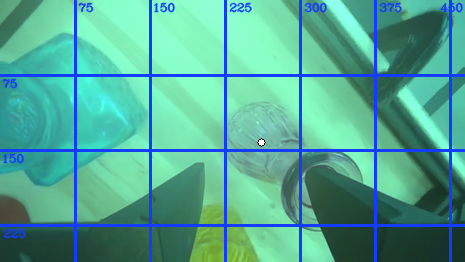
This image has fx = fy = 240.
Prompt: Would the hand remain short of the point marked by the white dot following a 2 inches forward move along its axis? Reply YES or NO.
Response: YES

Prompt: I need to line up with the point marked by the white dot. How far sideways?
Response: Around 0.4 inches right.

